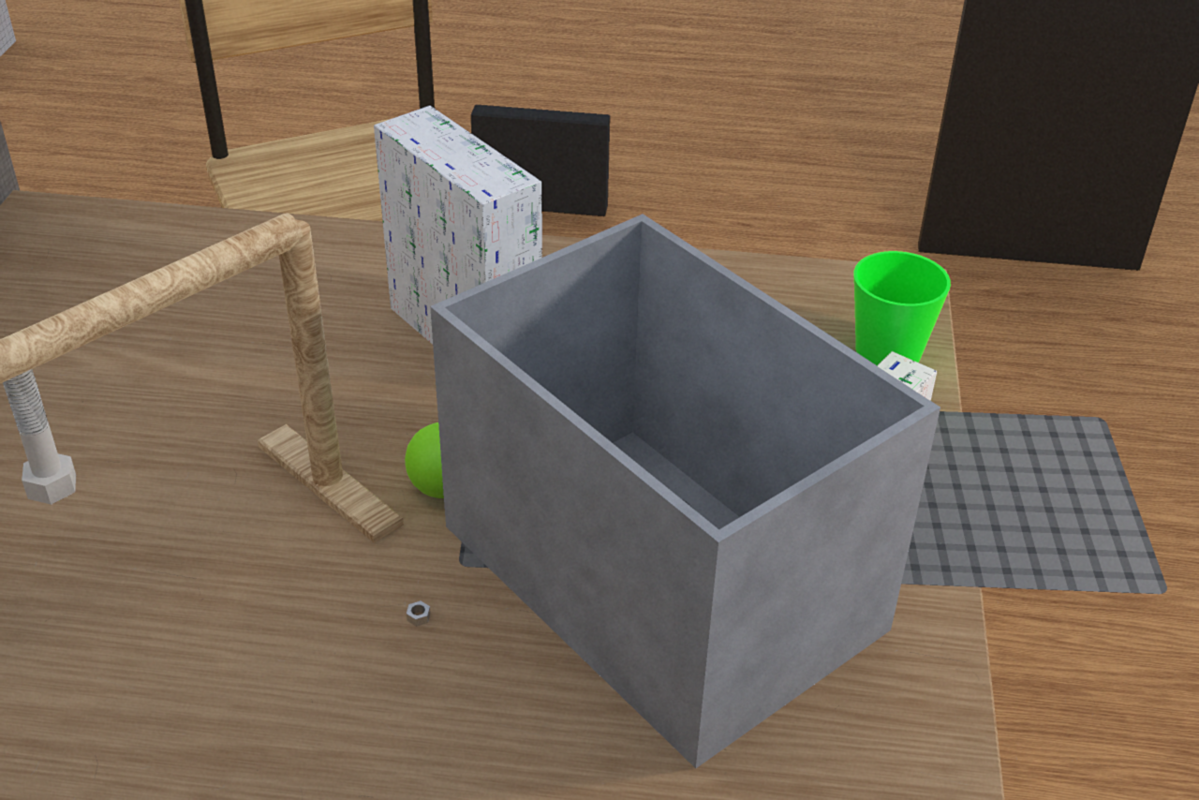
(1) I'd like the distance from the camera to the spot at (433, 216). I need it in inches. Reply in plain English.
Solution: Depth: 48.5 in.
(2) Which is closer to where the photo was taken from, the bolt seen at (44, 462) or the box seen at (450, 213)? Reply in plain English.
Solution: It's the bolt.
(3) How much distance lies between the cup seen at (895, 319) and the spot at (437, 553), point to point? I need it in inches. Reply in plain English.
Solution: Straight line: 18.1 in.
